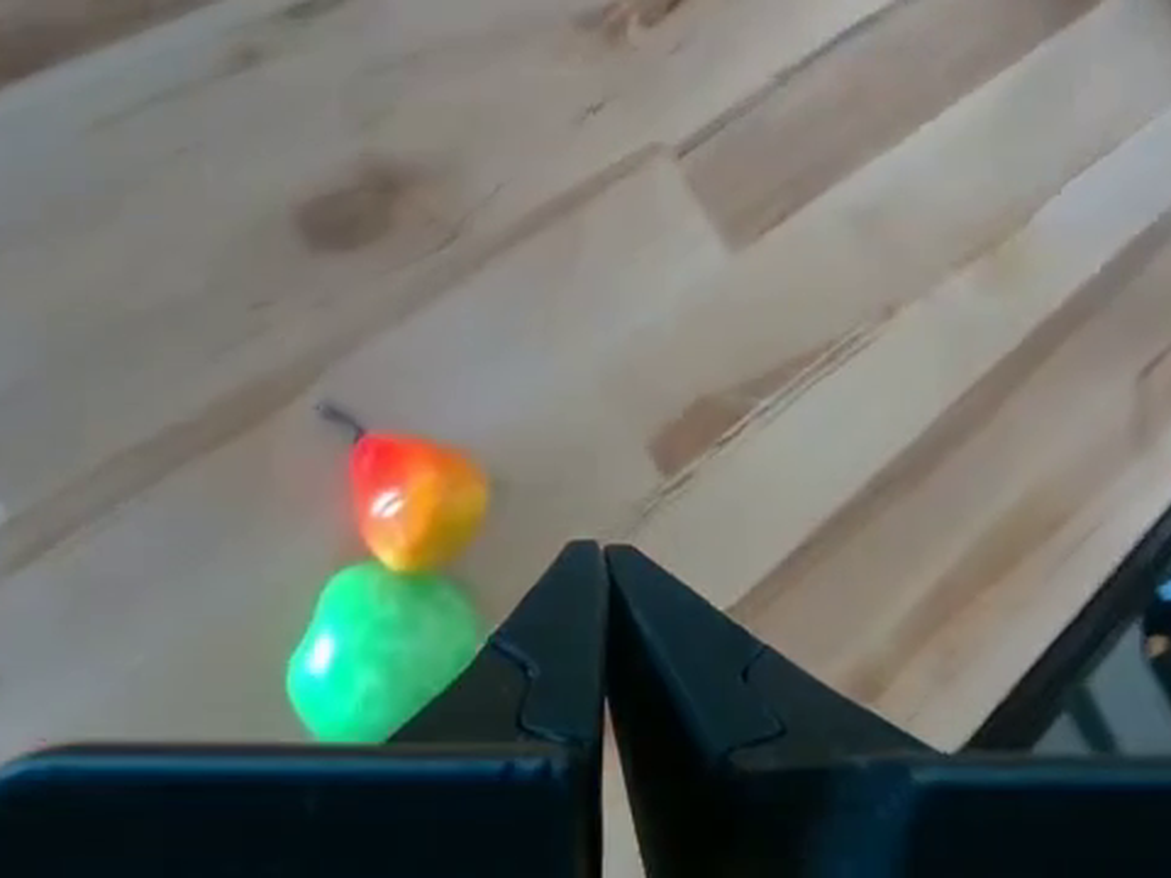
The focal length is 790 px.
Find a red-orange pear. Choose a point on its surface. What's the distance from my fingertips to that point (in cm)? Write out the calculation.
Where the fingertips would meet: pixel (593, 584), depth ~ 11.0 cm
Red-orange pear: pixel (415, 496), depth ~ 18.2 cm
Forward = object depth - fingertip depth = 18.2 - 11.0 = 7.2 cm
Right of the fingertips ~ -3.4 cm
Down from the fingertips ~ -0.7 cm
Total distance = sqrt(forward**2 + right**2 + down**2) = sqrt(7.2**2 + (-3.4)**2 + (-0.7)**2) = 8.0 cm
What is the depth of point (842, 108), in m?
0.27
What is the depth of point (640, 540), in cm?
23.0
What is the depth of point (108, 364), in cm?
18.6
